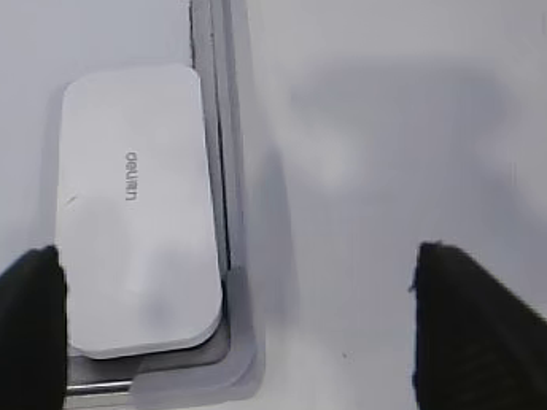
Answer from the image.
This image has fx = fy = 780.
the smooth white oblong plastic eraser at pixel 137,210 offset left or right	Left: 3.6 cm
measured depth of the smooth white oblong plastic eraser at pixel 137,210	30.4 cm
